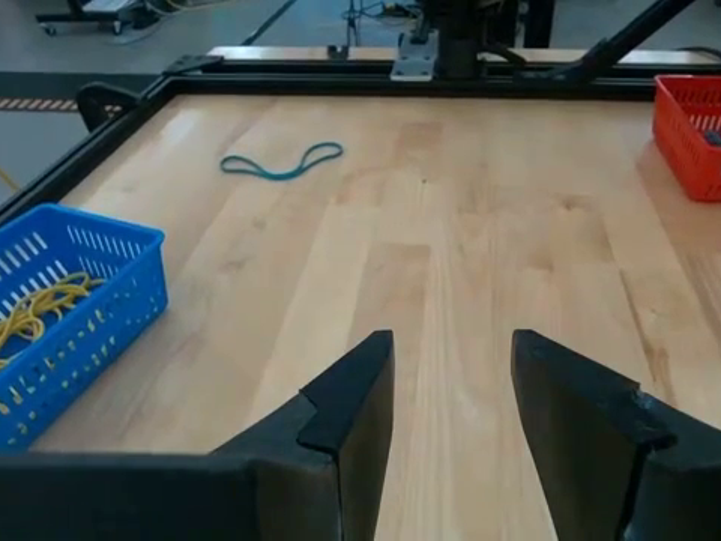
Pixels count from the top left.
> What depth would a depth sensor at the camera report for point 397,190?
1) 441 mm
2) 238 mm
1
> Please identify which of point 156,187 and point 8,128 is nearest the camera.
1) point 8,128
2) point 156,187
2
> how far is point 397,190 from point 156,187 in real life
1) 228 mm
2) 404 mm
1
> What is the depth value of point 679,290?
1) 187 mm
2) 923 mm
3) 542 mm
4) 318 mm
4
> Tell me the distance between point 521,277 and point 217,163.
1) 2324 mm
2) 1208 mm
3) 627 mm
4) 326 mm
4
